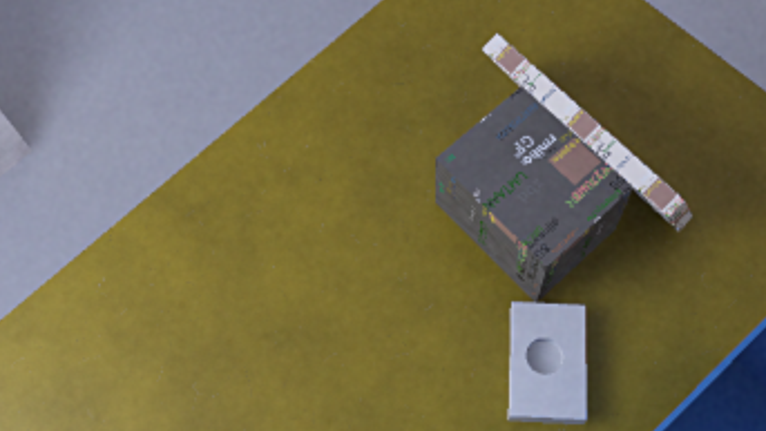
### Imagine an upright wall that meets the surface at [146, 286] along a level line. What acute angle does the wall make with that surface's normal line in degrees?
0 deg

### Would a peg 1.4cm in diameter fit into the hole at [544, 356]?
Yep

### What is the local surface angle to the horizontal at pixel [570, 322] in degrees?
0 deg

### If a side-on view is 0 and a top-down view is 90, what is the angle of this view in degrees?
68 deg

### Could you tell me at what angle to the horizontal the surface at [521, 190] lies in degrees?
0 deg

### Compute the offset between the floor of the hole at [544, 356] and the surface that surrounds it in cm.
1.0cm

